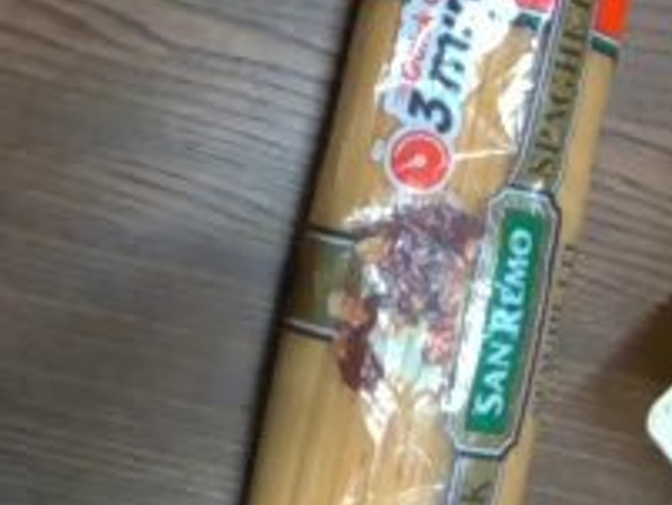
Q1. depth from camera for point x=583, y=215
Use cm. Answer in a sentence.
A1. In this image, the depth of point x=583, y=215 is roughly 34 centimeters.

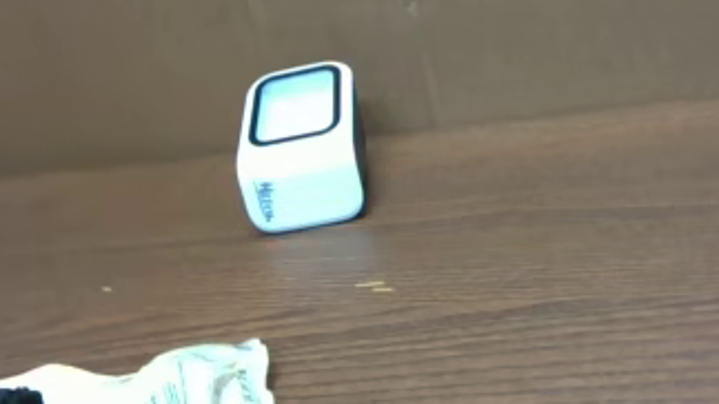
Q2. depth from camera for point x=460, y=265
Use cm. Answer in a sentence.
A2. In this image, the depth of point x=460, y=265 is roughly 46 centimeters.

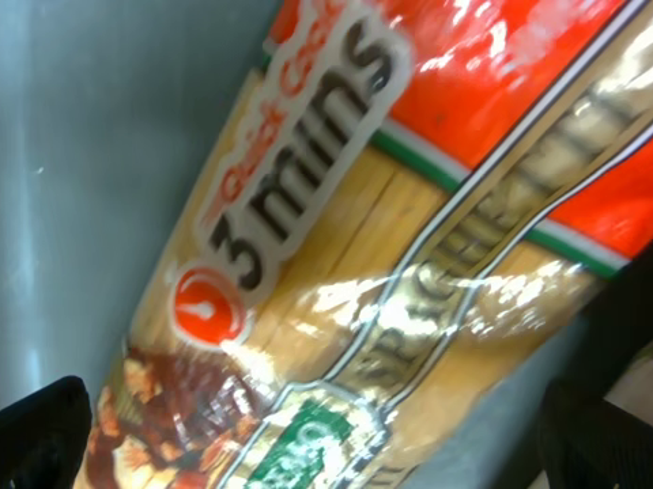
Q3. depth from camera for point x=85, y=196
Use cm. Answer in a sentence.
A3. In this image, the depth of point x=85, y=196 is roughly 13 centimeters.

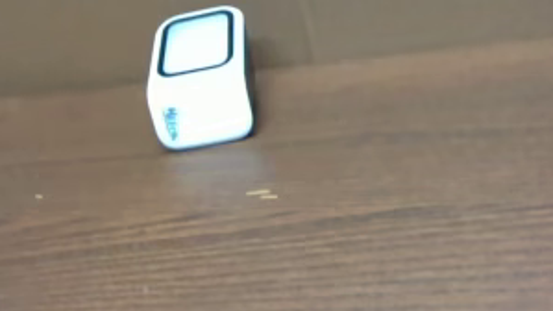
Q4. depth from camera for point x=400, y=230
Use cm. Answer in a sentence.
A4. In this image, the depth of point x=400, y=230 is roughly 39 centimeters.

